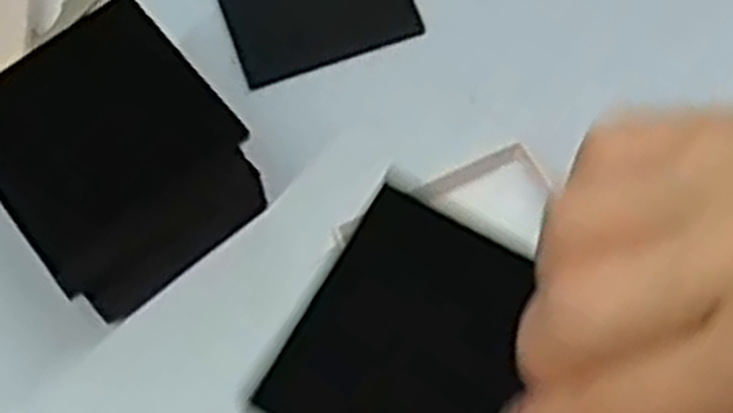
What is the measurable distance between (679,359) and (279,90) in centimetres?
23.4

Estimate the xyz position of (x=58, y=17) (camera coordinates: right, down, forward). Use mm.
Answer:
(-117, -72, 413)

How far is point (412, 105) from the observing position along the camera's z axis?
0.405m

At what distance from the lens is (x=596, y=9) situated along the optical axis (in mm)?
418

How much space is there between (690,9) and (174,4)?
0.652ft

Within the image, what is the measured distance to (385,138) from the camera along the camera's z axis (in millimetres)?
399

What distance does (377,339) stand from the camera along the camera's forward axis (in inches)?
13.55

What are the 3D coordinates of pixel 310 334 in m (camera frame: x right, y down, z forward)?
(-0.018, 0.041, 0.343)

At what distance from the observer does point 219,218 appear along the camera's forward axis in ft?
1.199

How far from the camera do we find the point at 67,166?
0.348m

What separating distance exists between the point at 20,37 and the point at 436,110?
0.158 m

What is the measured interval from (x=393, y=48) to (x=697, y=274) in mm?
227

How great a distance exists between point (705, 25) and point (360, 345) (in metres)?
0.185

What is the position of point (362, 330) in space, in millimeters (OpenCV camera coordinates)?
(-1, 40, 344)

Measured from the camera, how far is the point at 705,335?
0.205m

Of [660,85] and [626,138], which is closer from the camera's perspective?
[626,138]

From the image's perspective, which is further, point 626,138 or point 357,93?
point 357,93

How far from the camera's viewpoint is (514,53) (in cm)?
40.7

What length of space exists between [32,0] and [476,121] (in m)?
0.175

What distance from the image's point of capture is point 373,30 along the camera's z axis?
418 mm
